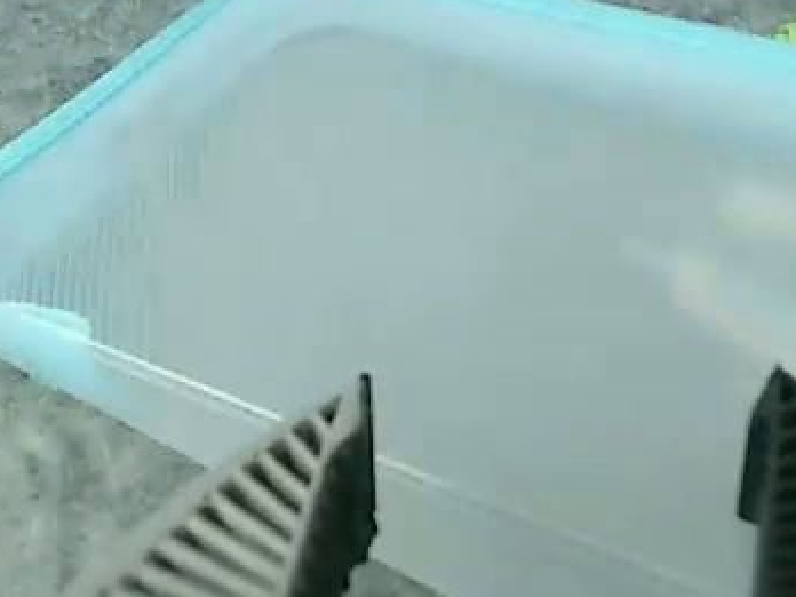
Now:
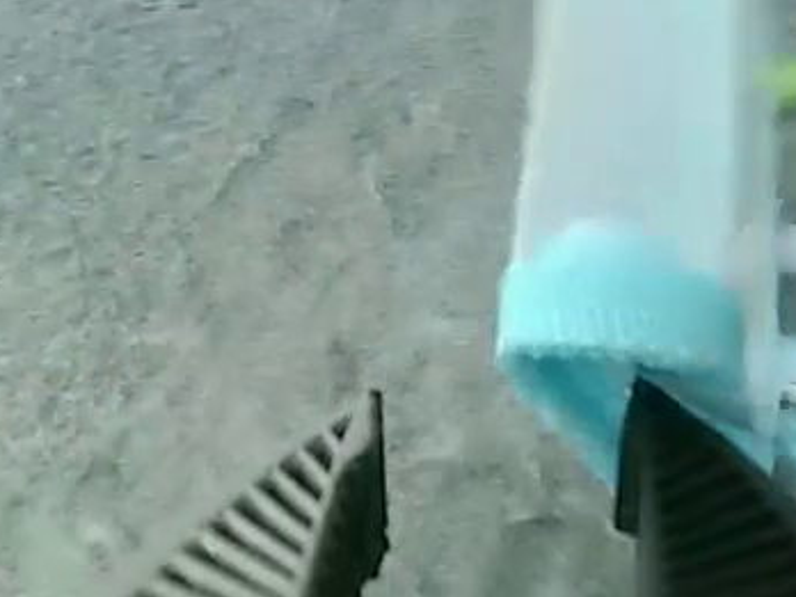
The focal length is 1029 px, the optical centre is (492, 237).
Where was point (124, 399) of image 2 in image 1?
hidden
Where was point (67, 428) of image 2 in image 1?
hidden
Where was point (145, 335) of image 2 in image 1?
hidden
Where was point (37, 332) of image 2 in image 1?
out of view
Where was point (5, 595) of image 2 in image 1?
out of view
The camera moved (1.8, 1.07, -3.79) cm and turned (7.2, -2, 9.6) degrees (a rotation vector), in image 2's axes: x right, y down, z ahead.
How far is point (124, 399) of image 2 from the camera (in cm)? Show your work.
In image 1: hidden, so can't triangulate
Estimated depth ≈ 25.4 cm
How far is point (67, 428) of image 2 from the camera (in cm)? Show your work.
In image 1: hidden, so can't triangulate
Estimated depth ≈ 25.1 cm
